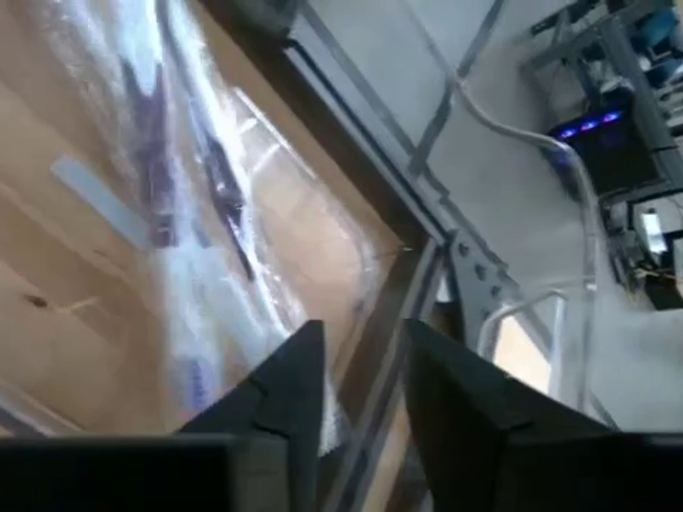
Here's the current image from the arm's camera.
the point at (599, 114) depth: 282.4 centimetres.
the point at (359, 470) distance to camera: 17.1 centimetres.
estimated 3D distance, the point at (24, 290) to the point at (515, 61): 314.8 centimetres.
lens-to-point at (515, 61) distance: 281.3 centimetres.
